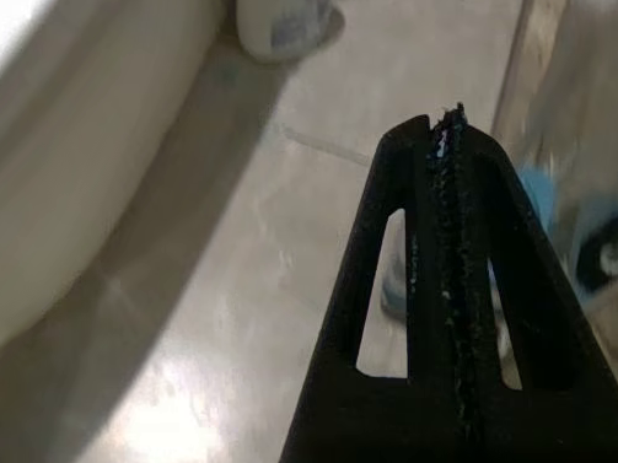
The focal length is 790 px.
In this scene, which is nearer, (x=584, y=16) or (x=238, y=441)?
(x=584, y=16)

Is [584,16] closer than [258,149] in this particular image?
Yes

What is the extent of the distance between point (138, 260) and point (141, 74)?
0.603 feet

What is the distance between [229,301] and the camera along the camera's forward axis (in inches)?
28.40

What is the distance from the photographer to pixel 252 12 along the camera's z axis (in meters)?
0.736

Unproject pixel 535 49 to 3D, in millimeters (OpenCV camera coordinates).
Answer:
(235, -190, 796)

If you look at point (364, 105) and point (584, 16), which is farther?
point (364, 105)

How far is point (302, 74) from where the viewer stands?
2.656 feet

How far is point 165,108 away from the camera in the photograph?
72.0 cm

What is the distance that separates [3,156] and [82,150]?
0.177m

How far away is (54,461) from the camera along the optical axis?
2.206ft

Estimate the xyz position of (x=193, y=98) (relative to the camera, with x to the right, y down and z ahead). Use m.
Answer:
(-0.114, -0.134, 0.789)

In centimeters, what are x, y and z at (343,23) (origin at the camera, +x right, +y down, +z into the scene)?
(3.7, -22.4, 83.4)

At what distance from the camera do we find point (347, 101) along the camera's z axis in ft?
2.633

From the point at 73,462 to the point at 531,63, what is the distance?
57.0 cm

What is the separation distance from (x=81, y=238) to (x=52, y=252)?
0.039 meters

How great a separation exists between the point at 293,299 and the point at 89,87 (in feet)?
0.948

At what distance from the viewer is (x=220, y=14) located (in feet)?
2.621

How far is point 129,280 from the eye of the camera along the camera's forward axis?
2.362 ft

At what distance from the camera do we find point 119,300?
713mm

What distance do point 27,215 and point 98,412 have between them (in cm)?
20.3
